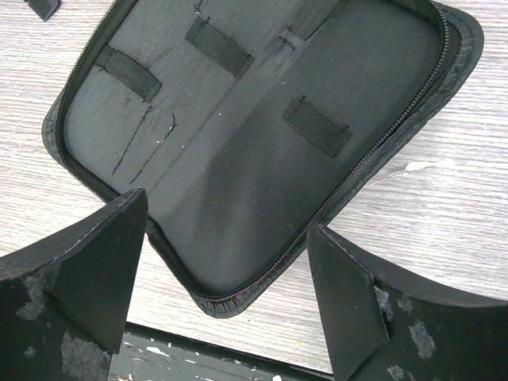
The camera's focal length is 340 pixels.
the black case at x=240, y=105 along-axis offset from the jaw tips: 107 mm.
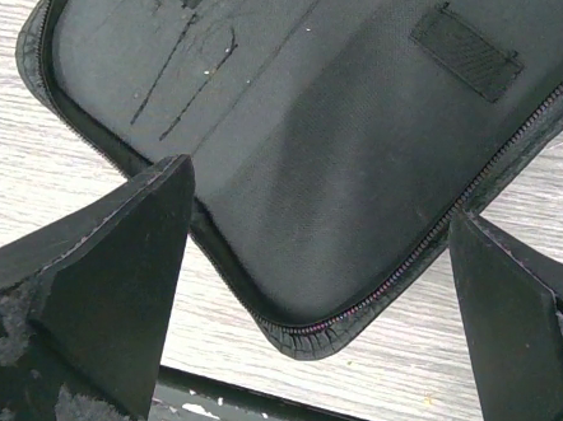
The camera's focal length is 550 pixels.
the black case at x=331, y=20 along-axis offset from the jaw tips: 105 mm.
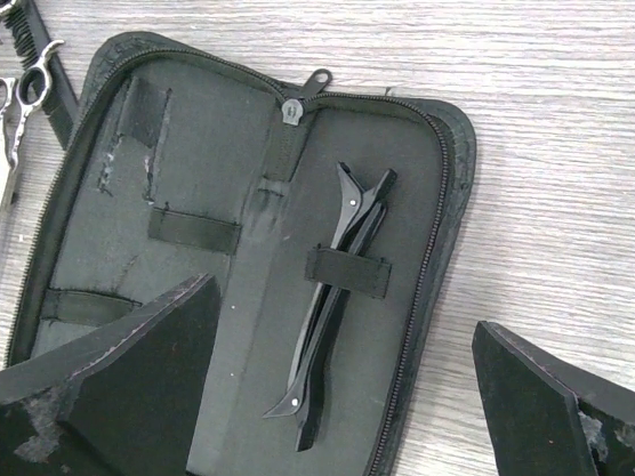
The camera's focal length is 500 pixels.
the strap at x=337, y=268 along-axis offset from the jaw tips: 60 mm.
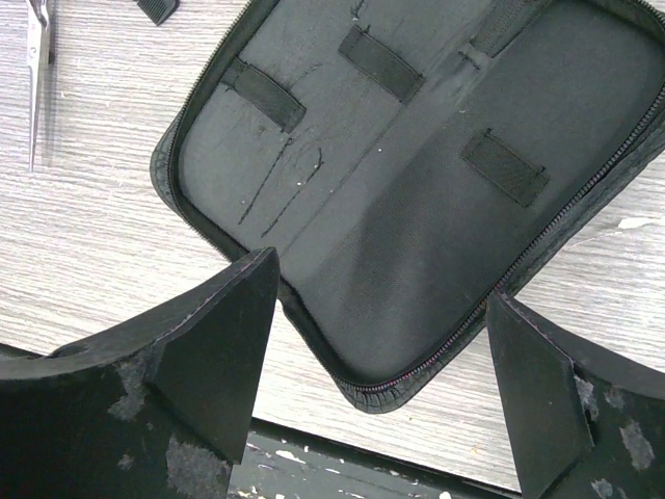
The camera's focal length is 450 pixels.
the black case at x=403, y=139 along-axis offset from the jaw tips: 109 mm.
